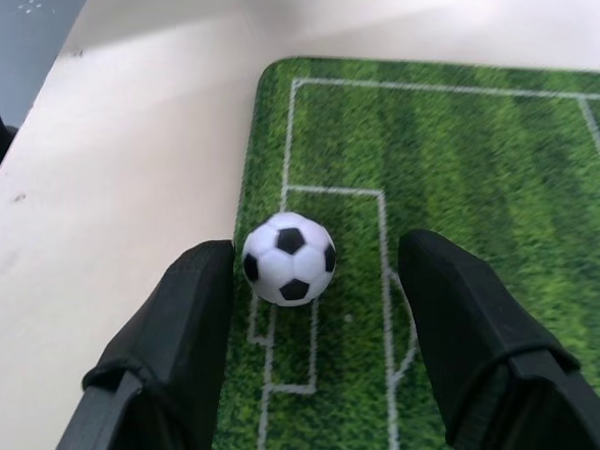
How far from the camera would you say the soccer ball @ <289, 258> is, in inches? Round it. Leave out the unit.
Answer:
4
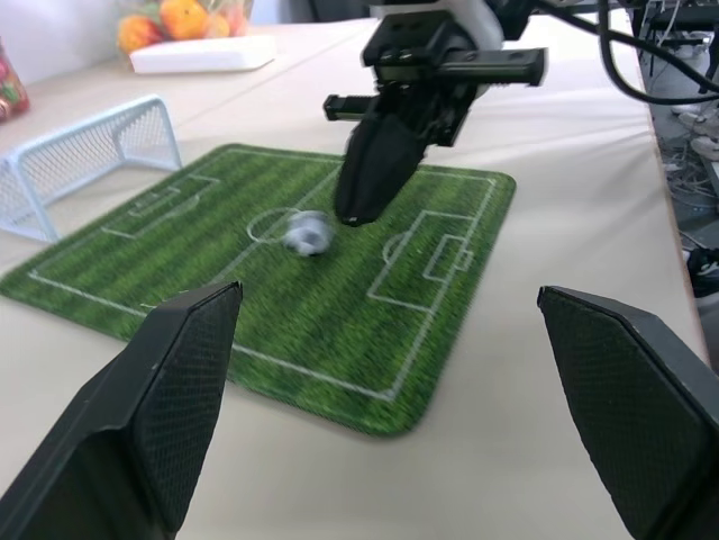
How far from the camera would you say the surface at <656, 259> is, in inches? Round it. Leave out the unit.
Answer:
8
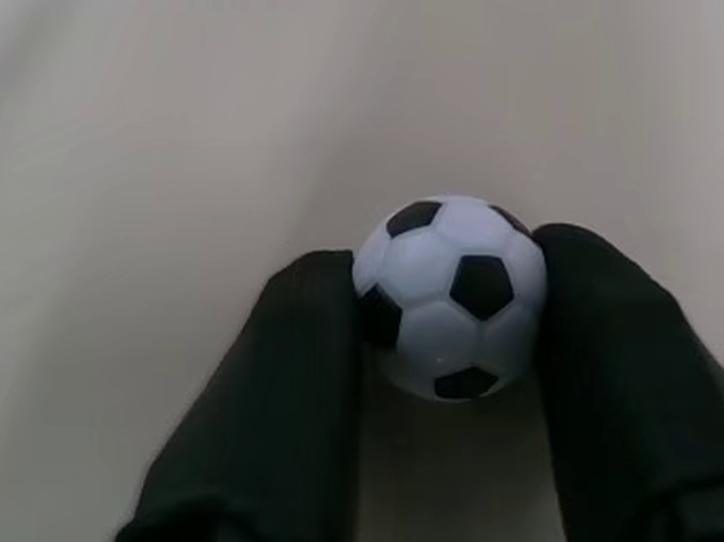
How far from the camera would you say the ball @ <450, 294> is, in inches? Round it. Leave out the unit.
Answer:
3
